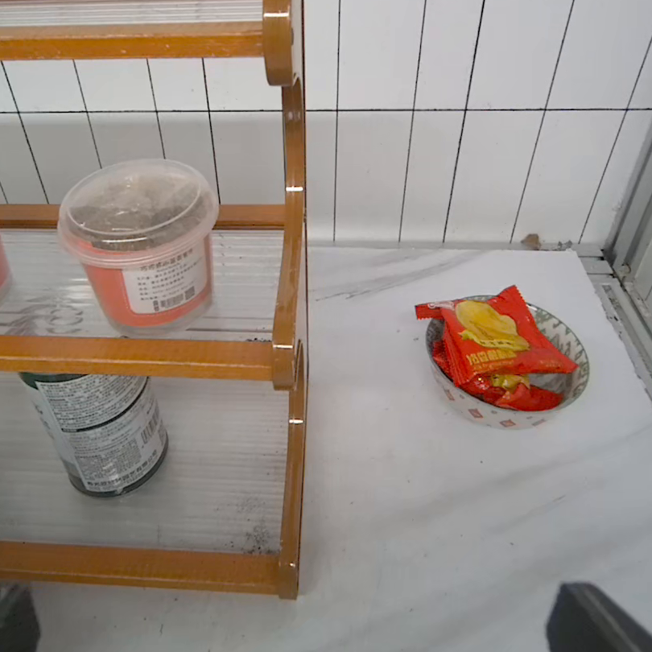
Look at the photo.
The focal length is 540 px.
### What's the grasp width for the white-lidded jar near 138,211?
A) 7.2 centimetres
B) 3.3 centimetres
A

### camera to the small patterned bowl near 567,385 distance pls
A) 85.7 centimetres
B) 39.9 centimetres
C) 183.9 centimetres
B

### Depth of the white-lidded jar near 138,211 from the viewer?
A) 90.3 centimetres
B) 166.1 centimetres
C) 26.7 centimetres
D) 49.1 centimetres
C

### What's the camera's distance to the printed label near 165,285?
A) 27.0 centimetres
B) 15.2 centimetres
A

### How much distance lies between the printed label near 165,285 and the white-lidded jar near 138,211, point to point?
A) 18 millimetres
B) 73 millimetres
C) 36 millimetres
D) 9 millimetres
C

